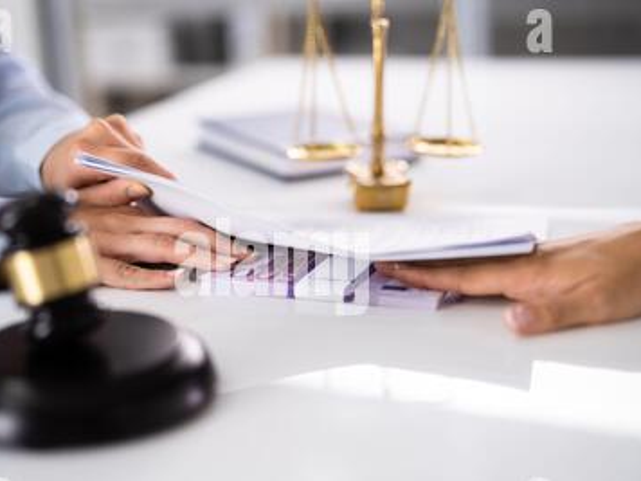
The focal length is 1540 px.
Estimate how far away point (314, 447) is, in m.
0.718
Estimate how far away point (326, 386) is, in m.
0.773
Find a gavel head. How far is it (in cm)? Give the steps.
Pixel: (49, 265)
Edges: (29, 195), (69, 337)
Apparent size = √((69 - 29)² + (337 - 195)²) = 148 px
Actual size ≈ 6.6 cm
Distance from the camera = focal length · actual size / apparent size = 1540 · 6.6 / 148 = 68.7 cm
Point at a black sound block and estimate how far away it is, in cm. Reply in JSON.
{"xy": [80, 384], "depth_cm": 69.8}
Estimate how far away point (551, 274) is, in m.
0.830
